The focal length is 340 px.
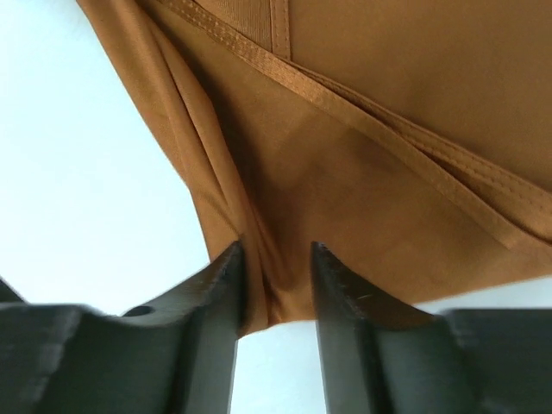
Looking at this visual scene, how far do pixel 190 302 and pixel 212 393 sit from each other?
0.025 metres

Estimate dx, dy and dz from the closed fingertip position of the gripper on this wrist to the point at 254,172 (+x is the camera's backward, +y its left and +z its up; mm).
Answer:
(-19, 11, 33)

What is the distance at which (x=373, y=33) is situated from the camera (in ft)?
0.482

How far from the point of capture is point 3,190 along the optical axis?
8.32 inches

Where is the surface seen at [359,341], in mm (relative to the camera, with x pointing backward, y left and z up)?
(-60, -14, -25)

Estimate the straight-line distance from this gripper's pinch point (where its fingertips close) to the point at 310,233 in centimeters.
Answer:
2.4

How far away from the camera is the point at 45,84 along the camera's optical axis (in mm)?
191

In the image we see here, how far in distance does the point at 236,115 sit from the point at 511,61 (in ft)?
0.393

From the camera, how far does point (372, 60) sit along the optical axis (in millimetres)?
149

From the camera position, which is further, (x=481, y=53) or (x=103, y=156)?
(x=103, y=156)

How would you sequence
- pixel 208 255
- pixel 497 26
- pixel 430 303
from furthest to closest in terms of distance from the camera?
pixel 208 255
pixel 430 303
pixel 497 26

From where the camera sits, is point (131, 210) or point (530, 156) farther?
point (131, 210)

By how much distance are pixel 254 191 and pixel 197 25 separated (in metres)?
0.084

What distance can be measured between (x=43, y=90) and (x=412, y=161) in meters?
0.204

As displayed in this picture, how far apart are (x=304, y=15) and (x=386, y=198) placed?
0.092m

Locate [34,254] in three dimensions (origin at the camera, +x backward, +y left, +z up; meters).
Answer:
(-0.217, 0.160, -0.033)

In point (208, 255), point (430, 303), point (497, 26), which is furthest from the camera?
point (208, 255)

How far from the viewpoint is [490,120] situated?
141 mm

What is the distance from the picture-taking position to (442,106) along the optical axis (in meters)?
0.145

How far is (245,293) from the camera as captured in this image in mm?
149

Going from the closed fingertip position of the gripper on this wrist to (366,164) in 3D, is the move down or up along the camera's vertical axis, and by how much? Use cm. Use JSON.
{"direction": "up", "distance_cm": 3.5}

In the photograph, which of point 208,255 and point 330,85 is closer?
point 330,85

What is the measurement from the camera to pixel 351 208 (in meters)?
0.159

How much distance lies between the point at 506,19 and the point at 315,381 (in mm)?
201

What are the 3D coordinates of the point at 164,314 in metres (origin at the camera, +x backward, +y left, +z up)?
(-0.070, 0.024, -0.023)

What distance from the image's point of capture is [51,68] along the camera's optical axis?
0.189m

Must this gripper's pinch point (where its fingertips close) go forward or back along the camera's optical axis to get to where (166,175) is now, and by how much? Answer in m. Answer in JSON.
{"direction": "forward", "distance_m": 0.039}
